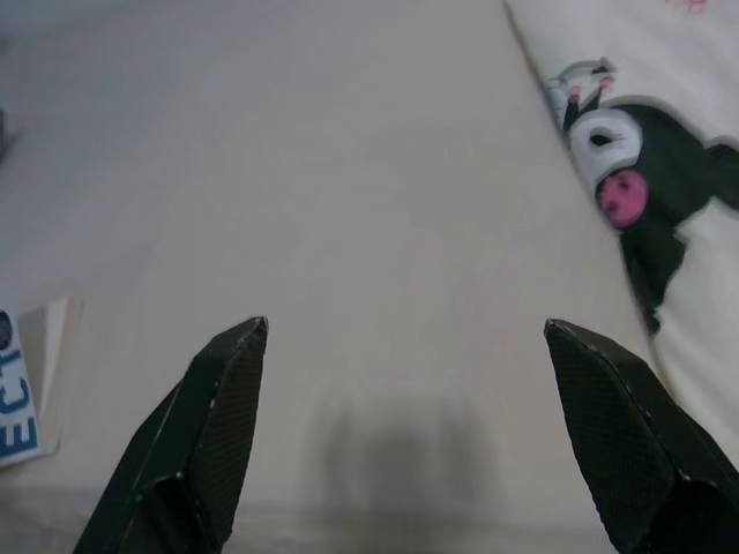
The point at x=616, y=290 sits 33.6 centimeters from the camera.
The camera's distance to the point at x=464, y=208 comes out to 40.5 centimeters.
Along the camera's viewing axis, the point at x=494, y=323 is 34.2 centimeters out.
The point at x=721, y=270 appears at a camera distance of 30.8 centimeters.
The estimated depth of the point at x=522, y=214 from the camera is 38.9 centimeters.
